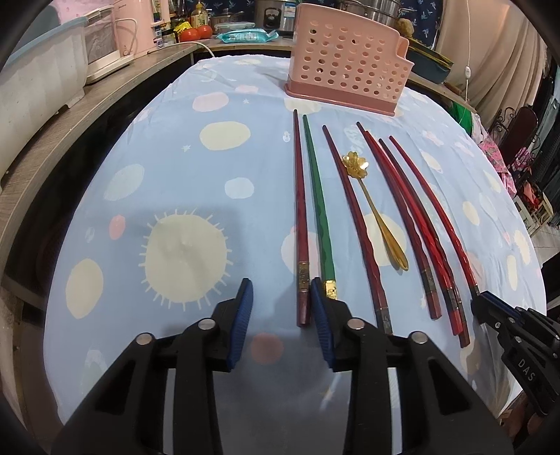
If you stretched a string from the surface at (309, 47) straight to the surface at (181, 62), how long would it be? 37.8 centimetres
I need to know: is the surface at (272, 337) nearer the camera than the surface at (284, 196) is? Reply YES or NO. YES
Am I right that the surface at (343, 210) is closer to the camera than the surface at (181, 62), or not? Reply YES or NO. YES
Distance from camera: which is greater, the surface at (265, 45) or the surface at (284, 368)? the surface at (265, 45)
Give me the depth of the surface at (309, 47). 20.8 centimetres
